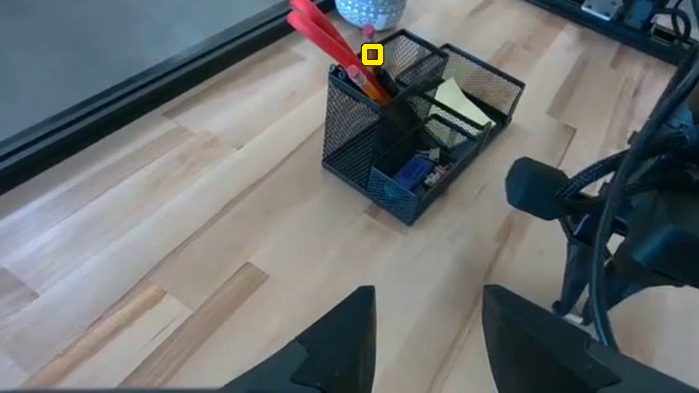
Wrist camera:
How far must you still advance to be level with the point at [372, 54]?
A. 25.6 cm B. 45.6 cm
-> A. 25.6 cm
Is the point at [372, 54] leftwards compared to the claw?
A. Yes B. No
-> A. Yes
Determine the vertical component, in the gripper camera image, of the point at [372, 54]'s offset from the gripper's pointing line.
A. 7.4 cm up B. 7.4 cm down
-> A. 7.4 cm up
